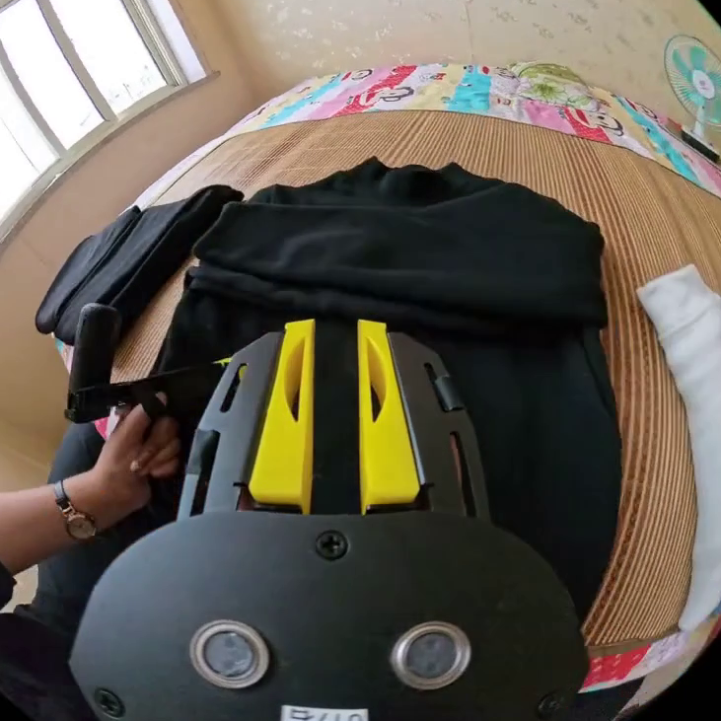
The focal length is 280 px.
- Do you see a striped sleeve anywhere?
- No
- Can you estimate how far the black long sleeve near (410, 272) is from point (182, 452)? Roughly is fine.
- 32 cm
- Is point (559, 215) located more distant from the camera compared to point (261, 110)?
- No
